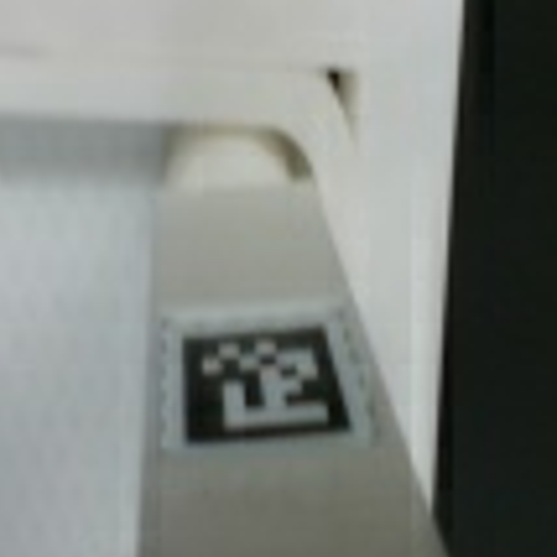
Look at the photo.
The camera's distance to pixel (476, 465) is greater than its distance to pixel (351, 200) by 4.5 cm.
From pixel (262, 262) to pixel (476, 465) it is 11.8 cm.
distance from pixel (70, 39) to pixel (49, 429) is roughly 6.7 cm
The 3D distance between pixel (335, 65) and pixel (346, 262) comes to 2.4 cm.
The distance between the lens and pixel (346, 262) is 17.4 cm.
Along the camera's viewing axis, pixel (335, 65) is 16.6 cm out.
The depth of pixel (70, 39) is 16.2 cm.
